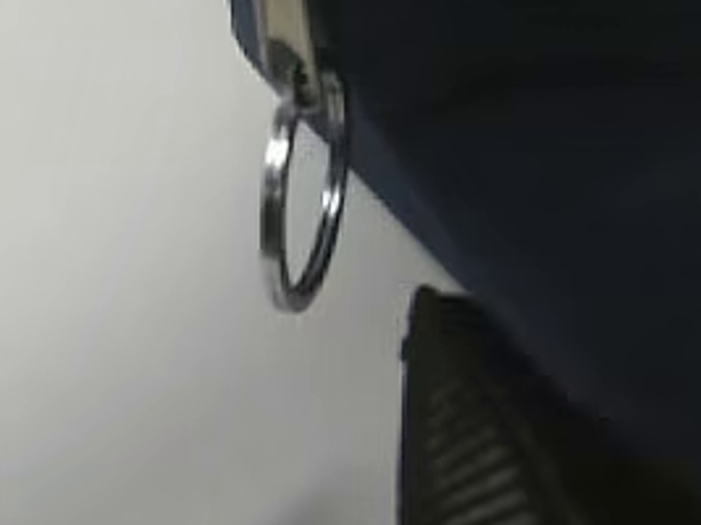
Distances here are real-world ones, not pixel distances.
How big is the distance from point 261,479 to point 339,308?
0.100 feet

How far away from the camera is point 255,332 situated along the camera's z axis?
0.205 meters

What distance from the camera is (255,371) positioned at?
0.660 ft

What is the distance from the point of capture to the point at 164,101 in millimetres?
239

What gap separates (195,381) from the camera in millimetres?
202

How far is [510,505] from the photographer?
9.1cm

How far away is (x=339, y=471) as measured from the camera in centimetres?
18.9

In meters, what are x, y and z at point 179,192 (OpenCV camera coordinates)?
(-0.030, -0.012, 0.225)

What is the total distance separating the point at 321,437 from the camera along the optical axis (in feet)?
0.633

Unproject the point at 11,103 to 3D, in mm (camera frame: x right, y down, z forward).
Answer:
(-66, -31, 245)

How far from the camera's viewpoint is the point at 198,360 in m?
0.204

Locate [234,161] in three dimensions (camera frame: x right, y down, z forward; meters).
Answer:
(-0.020, -0.018, 0.227)

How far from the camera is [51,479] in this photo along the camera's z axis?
0.641 ft

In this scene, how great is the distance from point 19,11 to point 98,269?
74mm
